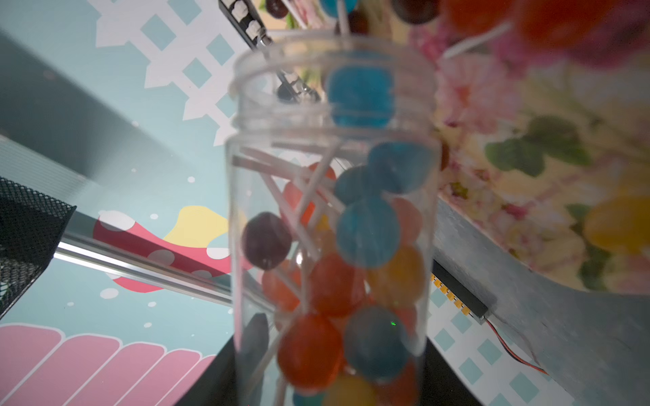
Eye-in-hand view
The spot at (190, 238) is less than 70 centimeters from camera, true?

Yes

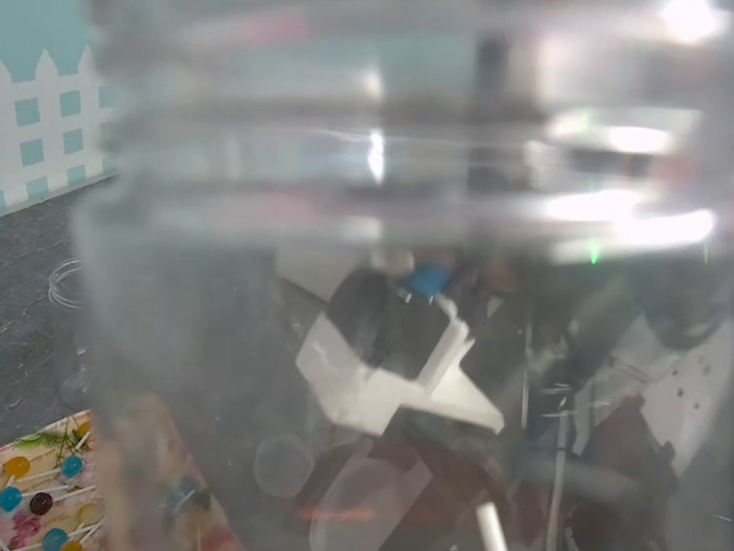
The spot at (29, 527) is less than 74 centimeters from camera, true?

Yes

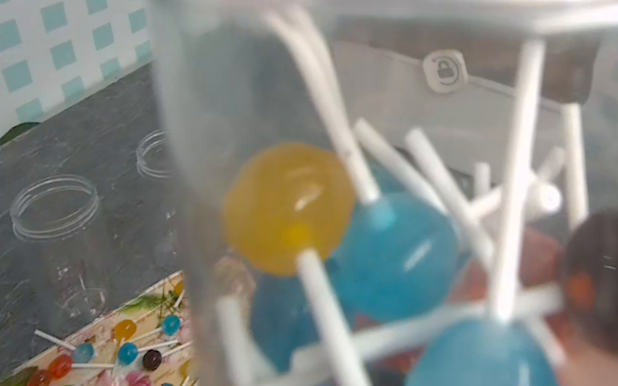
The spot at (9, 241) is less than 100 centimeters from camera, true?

Yes

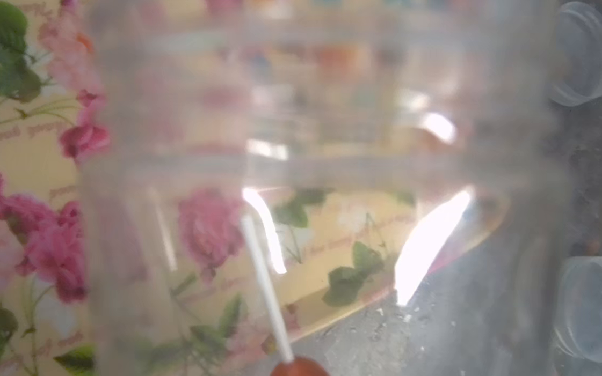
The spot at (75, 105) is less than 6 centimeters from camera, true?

No

